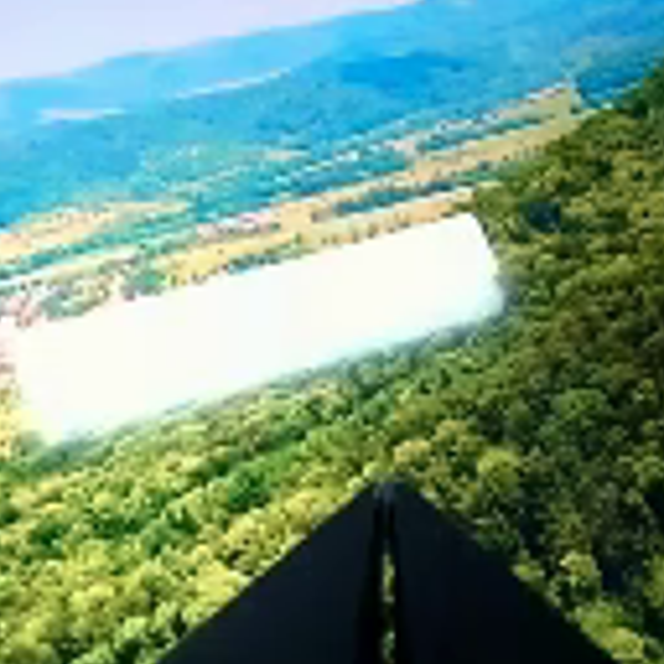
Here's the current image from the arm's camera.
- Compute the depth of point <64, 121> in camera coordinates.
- The depth is 534 mm.
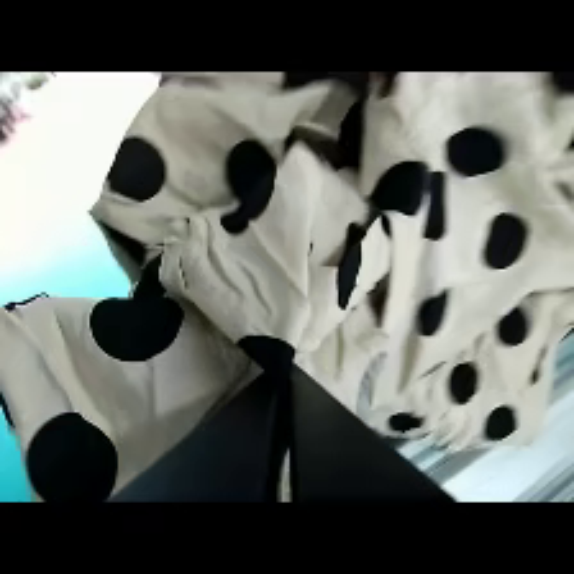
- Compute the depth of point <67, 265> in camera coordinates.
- The depth is 221 mm.
